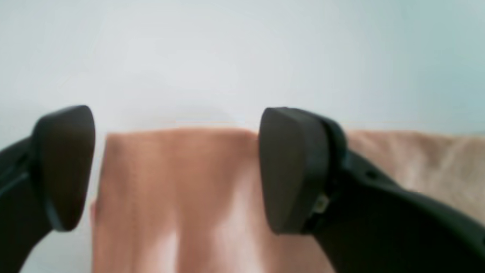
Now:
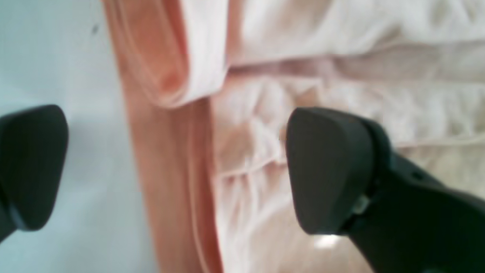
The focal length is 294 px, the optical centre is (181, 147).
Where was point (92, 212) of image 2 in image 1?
out of view
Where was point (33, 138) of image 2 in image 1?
on the gripper
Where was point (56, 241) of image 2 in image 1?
out of view
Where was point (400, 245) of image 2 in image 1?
on the gripper
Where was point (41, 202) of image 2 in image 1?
on the gripper
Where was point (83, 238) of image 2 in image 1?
out of view
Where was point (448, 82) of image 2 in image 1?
out of view
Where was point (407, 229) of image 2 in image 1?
on the gripper
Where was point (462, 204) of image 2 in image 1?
on the gripper
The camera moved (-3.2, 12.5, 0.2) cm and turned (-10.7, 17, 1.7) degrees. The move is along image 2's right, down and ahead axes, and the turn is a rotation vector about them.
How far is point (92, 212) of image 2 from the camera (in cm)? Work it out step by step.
Same point in image 1: out of view, so can't triangulate
Depth ≈ 12.5 cm
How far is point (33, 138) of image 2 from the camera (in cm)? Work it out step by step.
Same point in image 1: it moves with the camera, so can't triangulate
Depth ≈ 8.4 cm
